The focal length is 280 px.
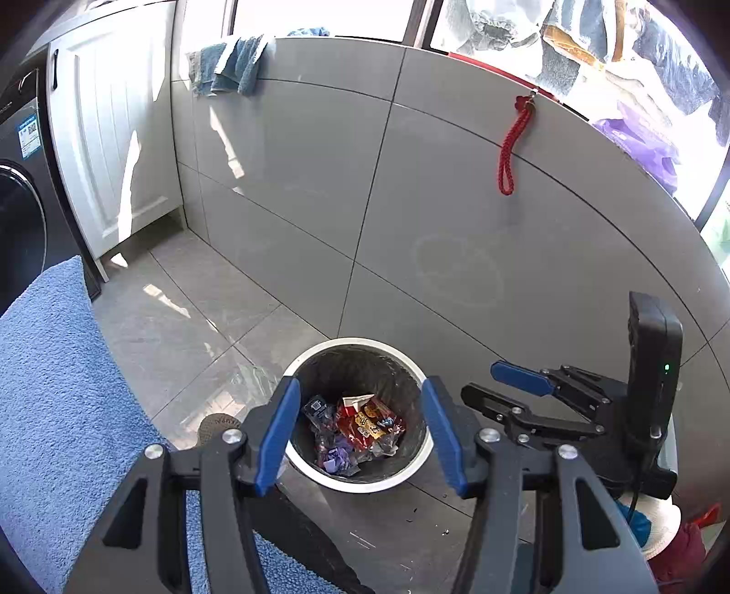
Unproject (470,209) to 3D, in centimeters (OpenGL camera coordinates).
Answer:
(14.7, 13.2, -34.1)

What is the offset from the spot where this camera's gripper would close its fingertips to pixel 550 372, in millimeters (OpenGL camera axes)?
(152, -17, -54)

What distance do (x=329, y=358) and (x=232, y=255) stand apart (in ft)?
1.94

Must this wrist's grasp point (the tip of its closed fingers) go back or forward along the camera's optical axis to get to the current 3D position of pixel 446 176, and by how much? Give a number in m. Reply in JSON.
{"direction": "forward", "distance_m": 0.200}

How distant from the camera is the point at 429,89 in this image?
26.2 centimetres

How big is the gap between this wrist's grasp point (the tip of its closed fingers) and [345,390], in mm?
451

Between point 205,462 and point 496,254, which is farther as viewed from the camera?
point 496,254

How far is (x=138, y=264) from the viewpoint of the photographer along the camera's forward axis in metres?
0.80

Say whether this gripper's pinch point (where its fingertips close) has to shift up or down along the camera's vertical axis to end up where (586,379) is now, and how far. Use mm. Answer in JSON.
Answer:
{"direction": "down", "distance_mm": 21}

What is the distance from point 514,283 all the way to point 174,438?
0.78 m

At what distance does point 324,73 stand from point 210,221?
680 millimetres

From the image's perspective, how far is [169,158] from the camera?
68.8 cm

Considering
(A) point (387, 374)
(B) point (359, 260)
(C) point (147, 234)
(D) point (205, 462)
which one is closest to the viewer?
(D) point (205, 462)

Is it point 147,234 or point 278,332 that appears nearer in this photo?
point 278,332

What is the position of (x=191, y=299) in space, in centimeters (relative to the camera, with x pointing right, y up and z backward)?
(-53.2, 2.7, -76.7)

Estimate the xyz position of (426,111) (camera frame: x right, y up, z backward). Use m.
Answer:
(0.084, 0.249, -0.286)

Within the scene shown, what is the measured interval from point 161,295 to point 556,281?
101.3 cm

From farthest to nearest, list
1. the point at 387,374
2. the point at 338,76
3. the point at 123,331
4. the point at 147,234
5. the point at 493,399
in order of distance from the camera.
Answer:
the point at 147,234
the point at 123,331
the point at 387,374
the point at 338,76
the point at 493,399

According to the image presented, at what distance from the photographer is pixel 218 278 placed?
839 mm

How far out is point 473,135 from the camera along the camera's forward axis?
0.894 feet

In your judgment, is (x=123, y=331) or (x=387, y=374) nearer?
(x=387, y=374)

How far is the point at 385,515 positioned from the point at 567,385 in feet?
1.80

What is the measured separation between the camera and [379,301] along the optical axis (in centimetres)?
56.9

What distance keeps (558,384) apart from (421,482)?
21.19 inches

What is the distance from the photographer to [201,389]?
611 millimetres

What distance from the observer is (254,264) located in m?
0.79

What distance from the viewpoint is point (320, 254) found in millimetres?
586
